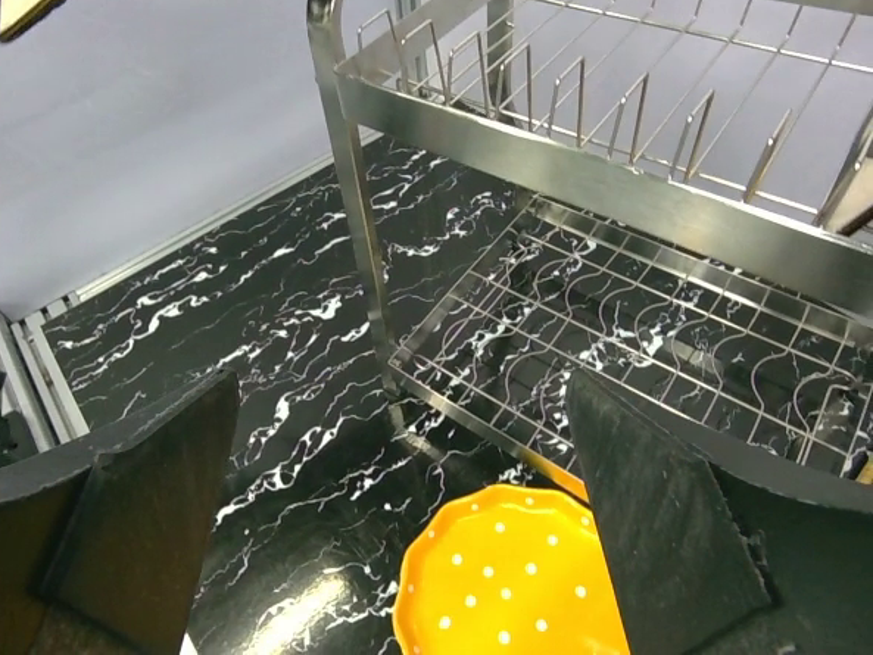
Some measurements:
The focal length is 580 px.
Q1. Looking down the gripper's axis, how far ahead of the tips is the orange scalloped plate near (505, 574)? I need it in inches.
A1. approximately 2 in

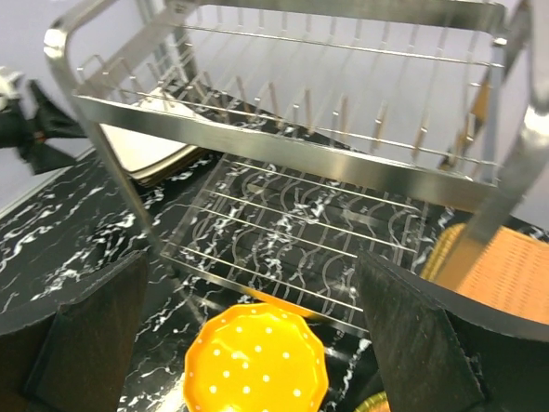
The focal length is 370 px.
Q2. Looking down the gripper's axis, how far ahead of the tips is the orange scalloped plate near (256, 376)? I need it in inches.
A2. approximately 3 in

